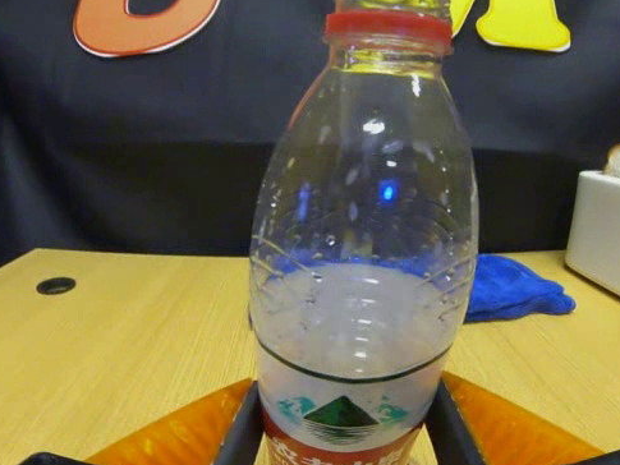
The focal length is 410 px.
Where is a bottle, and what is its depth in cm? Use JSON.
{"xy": [366, 206], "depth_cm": 8.6}
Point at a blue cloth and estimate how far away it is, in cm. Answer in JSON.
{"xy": [513, 295], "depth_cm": 37.7}
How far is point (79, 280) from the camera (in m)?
0.41
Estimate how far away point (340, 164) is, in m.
0.09
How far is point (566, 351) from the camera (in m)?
0.30
